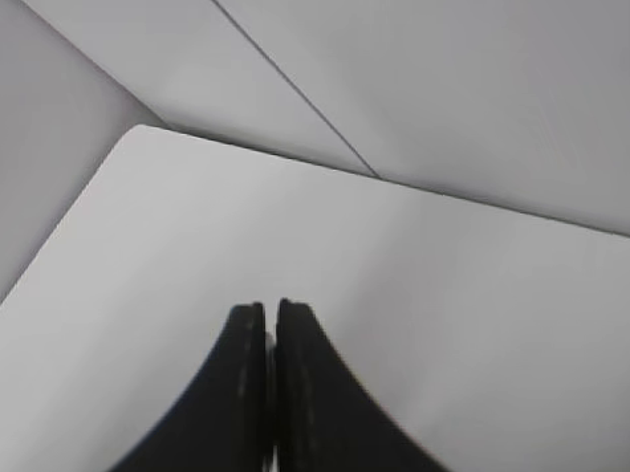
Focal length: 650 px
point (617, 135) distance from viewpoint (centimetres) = 24.1
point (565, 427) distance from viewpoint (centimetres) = 27.8
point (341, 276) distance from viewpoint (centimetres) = 40.2
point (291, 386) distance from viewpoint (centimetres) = 8.9
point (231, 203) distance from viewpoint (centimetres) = 52.2
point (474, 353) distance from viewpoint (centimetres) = 32.0
